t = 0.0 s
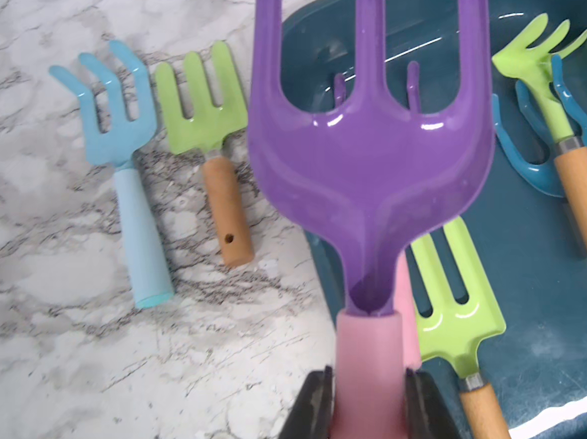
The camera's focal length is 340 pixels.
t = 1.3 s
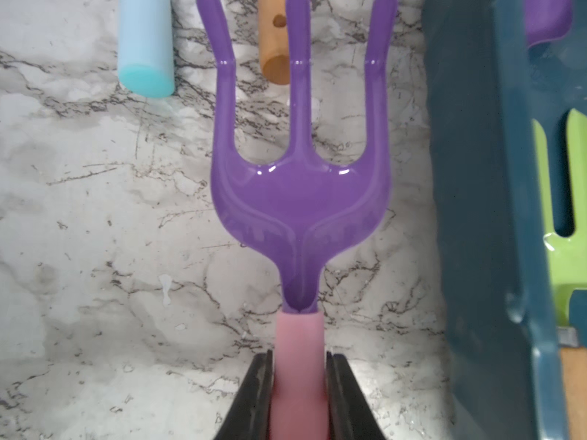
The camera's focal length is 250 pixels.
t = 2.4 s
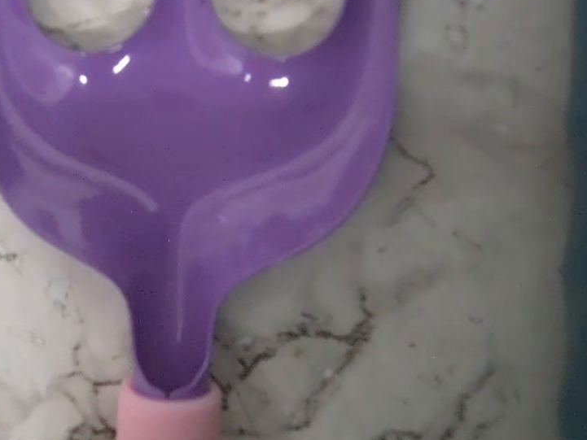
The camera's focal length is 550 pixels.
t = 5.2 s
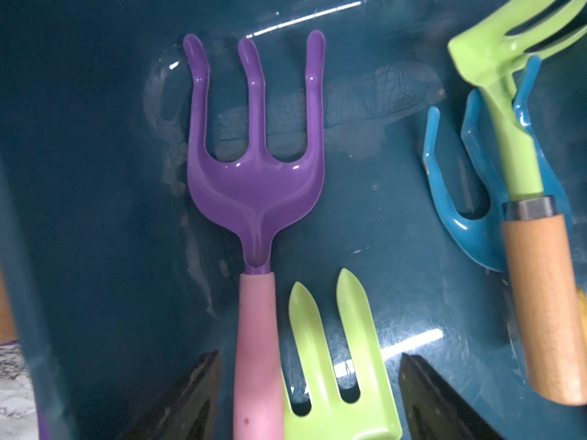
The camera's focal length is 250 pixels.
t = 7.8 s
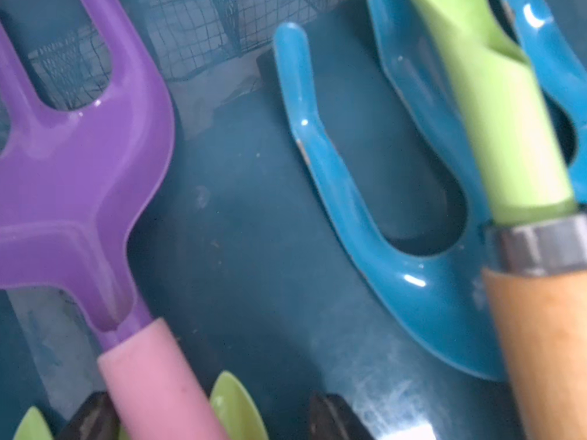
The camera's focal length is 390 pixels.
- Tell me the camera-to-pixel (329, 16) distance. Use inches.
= 4.0
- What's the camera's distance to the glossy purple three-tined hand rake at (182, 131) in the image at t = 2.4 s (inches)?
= 3.5
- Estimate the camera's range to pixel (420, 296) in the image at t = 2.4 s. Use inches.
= 4.2
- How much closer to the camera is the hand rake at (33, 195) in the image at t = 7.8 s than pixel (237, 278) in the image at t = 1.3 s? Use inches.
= 1.8
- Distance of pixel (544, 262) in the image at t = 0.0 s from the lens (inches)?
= 8.4
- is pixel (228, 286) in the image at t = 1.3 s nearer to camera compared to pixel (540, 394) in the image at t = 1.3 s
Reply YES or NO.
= NO
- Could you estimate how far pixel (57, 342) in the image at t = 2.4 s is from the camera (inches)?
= 3.7
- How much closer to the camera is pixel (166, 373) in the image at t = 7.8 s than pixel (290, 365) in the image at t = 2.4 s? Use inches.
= 0.9
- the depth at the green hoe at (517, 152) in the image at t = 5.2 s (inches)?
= 4.1
